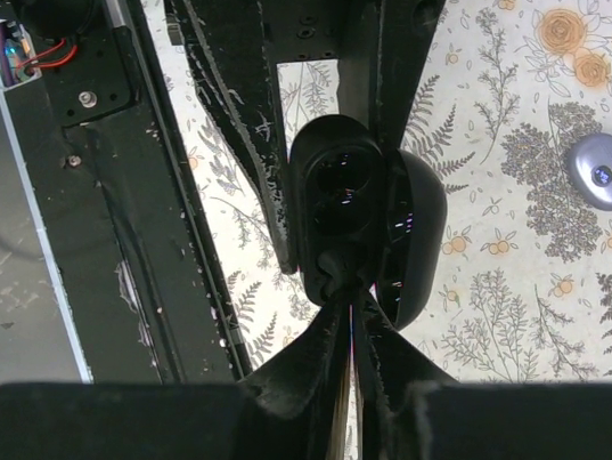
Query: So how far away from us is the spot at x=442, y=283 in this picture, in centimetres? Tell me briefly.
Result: Along the camera's viewing axis, the spot at x=442, y=283 is 39.9 cm out.
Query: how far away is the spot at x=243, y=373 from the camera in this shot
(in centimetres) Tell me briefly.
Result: In camera coordinates, the spot at x=243, y=373 has a depth of 42.0 cm.
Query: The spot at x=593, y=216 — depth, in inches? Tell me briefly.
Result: The z-distance from the camera to the spot at x=593, y=216 is 15.1 in.
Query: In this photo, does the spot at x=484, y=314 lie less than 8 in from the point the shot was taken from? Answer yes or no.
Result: No.
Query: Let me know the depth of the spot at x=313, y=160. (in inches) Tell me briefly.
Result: The distance between the lens and the spot at x=313, y=160 is 5.0 in.
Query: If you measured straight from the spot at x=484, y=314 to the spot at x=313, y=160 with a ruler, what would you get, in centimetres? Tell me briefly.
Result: Going straight from the spot at x=484, y=314 to the spot at x=313, y=160 covers 31.5 cm.
